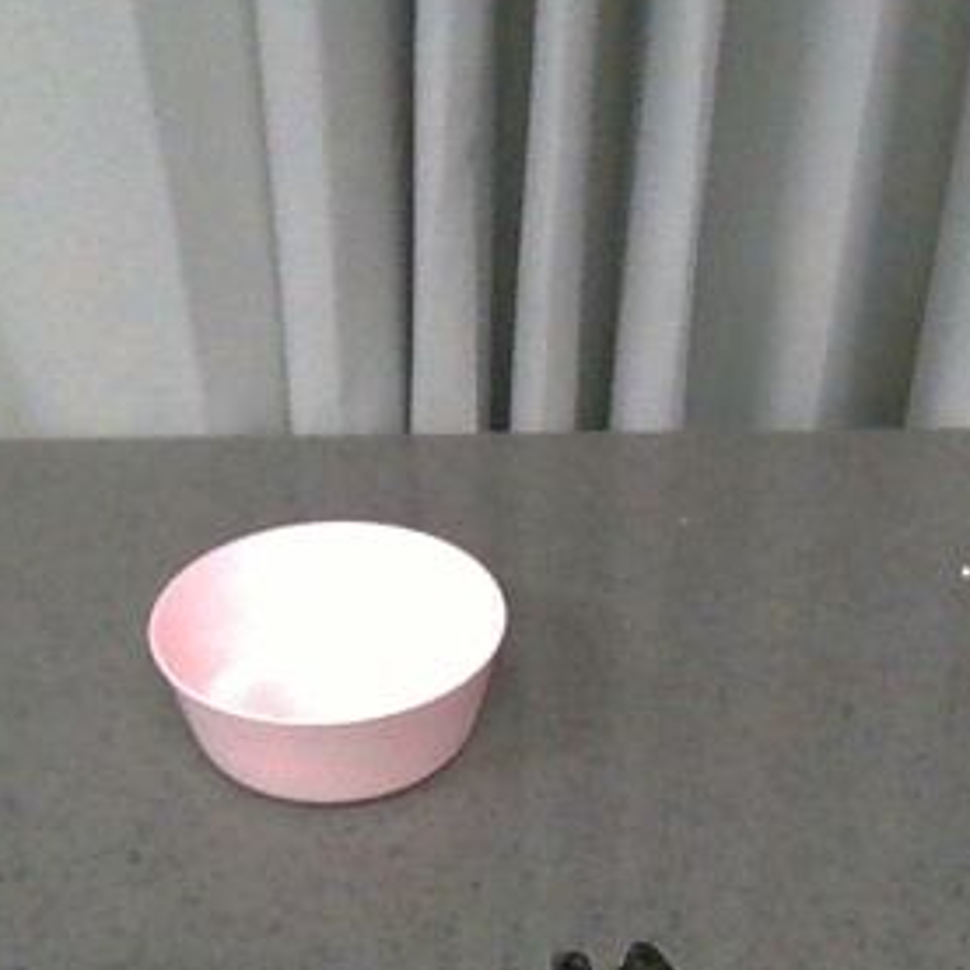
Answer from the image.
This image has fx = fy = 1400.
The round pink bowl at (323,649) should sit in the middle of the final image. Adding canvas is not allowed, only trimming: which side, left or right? right
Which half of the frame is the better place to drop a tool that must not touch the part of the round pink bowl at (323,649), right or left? right
